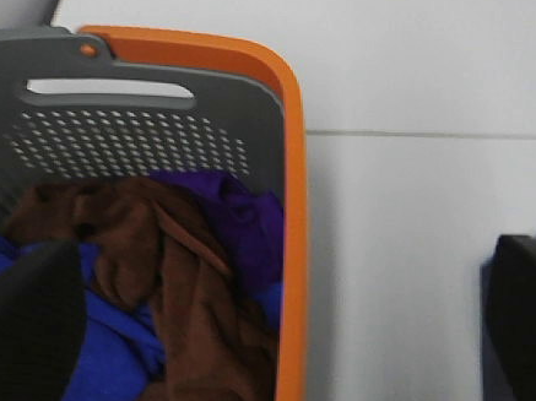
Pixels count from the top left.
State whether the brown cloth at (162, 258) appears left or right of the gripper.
Left.
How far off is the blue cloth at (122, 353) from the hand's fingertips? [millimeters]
About 299 mm.
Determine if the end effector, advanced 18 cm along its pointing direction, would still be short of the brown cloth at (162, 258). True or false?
True.
